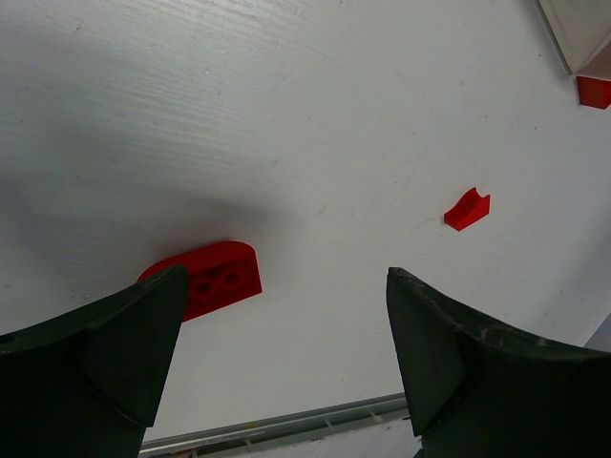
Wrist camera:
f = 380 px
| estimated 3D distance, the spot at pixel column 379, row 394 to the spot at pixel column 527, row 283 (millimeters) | 212 |
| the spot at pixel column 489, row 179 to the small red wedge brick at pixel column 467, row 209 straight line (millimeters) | 35 |
